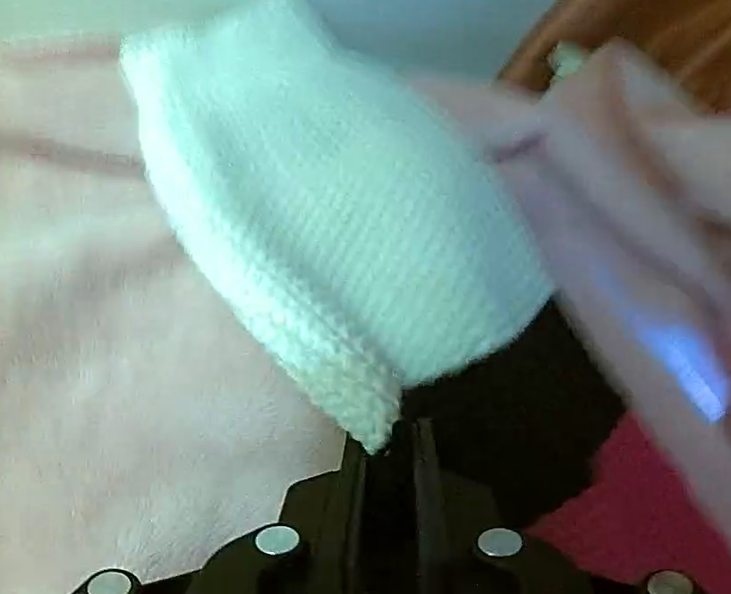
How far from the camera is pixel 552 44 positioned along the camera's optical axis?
24.2 centimetres

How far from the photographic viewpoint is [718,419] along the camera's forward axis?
0.179m

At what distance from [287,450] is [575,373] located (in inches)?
3.63

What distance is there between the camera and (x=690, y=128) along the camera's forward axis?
17.2cm

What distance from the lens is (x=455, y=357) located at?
13.9 cm

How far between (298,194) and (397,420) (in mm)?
63

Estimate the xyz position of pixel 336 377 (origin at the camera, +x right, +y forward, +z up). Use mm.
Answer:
(-6, 123, -18)

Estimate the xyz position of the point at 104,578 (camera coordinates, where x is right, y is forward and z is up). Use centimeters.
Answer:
(-4.0, 6.9, -4.3)

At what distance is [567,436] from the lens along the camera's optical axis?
0.145m

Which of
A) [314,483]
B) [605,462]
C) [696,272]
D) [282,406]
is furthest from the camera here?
[696,272]

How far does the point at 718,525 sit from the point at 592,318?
0.091 meters

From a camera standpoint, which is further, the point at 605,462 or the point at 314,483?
the point at 605,462

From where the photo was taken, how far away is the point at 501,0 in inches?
8.97

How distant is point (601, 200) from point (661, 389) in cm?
7.9

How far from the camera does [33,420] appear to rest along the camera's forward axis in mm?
96

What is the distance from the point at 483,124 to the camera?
200mm

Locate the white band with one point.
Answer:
[339,212]

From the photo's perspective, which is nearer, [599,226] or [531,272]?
[531,272]
